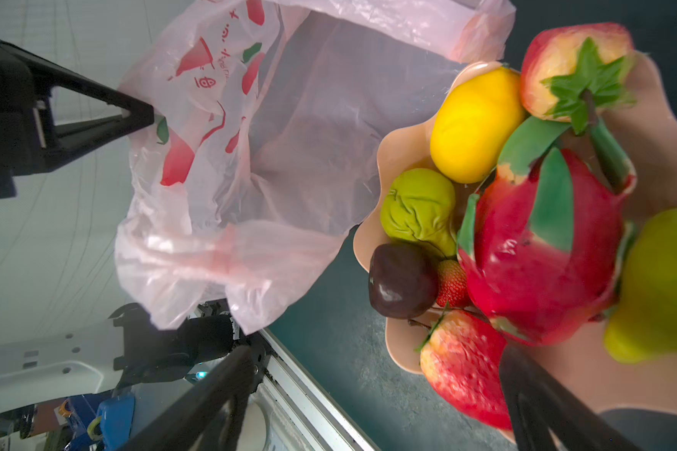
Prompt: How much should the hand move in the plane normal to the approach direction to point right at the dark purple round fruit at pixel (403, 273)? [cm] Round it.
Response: Right: 3 centimeters, then down: 4 centimeters

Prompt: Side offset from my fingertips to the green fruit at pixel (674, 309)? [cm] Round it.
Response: Right: 13 centimeters

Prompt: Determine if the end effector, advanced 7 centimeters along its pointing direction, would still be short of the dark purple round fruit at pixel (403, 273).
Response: Yes

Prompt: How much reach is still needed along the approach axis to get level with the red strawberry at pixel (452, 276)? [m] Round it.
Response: 0.11 meters

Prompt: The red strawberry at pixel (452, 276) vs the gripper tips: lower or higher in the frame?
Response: Higher

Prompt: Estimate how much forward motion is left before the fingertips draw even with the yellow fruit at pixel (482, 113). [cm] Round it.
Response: 13 centimeters

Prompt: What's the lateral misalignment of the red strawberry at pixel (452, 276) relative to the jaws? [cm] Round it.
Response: Right: 7 centimeters

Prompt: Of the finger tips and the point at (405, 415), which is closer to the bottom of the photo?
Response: The point at (405, 415)

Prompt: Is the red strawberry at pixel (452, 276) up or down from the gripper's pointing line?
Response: Down

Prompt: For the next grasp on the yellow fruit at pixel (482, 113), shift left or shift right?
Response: Right

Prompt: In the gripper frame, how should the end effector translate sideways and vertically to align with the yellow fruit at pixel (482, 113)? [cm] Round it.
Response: Right: 8 centimeters, then up: 7 centimeters

